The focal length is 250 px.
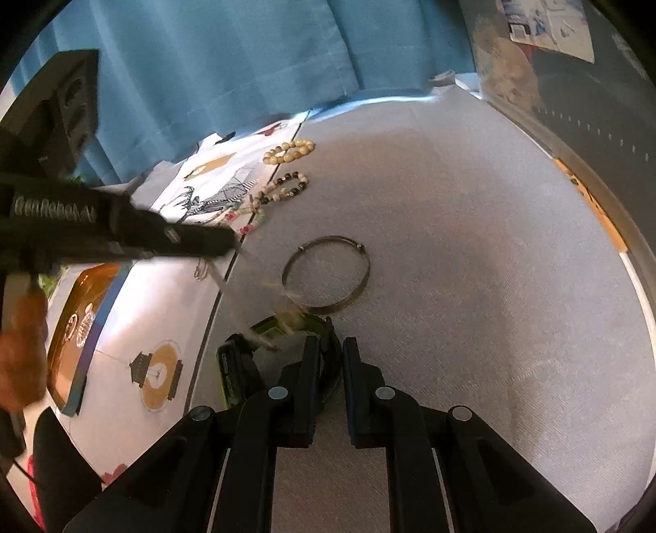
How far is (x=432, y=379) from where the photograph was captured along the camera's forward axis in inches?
4.60

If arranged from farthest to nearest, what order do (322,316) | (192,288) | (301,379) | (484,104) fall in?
(484,104) → (192,288) → (322,316) → (301,379)

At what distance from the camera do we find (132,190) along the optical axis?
59.7 cm

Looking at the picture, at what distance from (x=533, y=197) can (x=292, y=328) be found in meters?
0.23

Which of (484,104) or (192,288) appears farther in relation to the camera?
(484,104)

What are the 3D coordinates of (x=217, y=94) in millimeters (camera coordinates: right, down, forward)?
(-227, -373, 376)

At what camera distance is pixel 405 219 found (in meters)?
0.19

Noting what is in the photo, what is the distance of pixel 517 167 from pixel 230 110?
0.52m

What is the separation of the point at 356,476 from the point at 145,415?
170 mm

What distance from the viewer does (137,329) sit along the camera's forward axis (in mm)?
205

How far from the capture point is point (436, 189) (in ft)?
0.66

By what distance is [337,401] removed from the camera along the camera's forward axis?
124 millimetres

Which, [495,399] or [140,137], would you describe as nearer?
[495,399]

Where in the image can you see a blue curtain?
[246, 61]

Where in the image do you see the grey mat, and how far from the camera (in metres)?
(472, 246), 0.157 metres

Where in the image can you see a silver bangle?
(328,283)

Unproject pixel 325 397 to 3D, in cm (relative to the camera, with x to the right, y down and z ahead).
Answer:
(-0.2, 6.3, 12.4)

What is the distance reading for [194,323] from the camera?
0.612 ft

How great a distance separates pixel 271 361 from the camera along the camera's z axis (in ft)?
0.49

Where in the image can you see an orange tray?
[78,320]

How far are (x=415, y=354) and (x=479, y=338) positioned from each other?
0.04m

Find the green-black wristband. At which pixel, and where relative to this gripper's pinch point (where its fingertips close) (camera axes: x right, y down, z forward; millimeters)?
(234, 365), offset (-46, 5, -20)

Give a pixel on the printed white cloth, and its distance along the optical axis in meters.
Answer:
(135, 328), 0.205 meters
